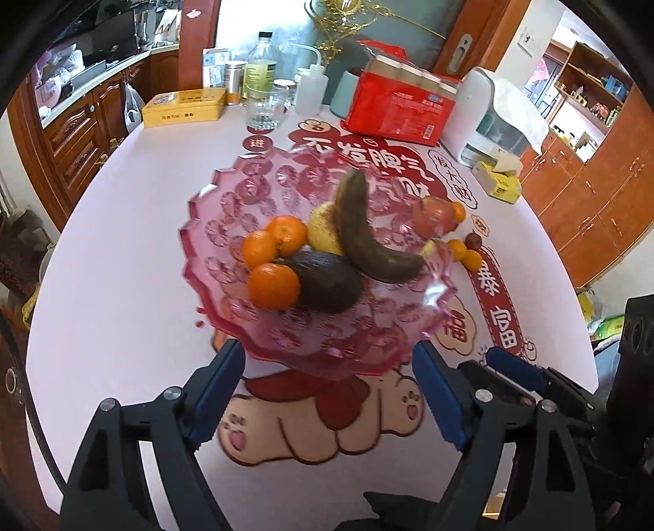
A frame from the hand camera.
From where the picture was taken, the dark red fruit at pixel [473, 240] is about 14.4 inches away.
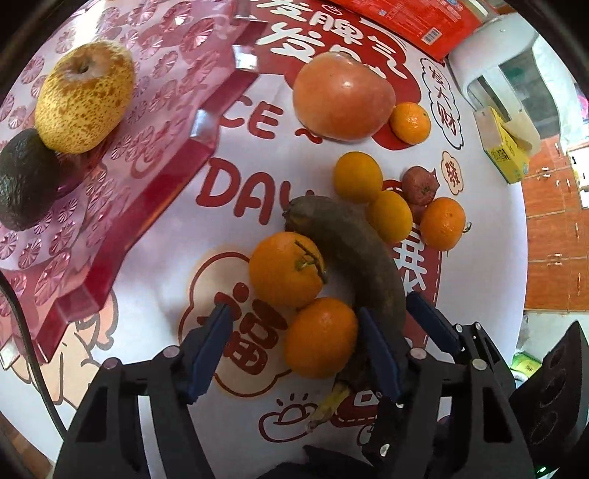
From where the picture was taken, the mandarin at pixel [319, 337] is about 4.1 inches away.
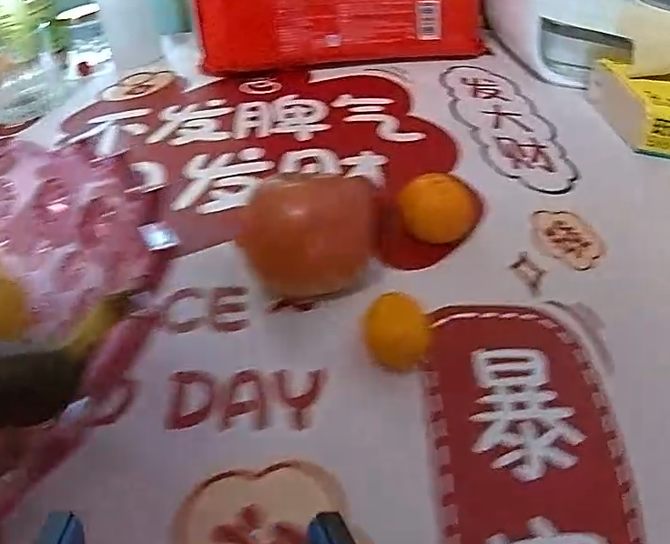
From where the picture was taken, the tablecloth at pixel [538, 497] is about 8.3 inches away.
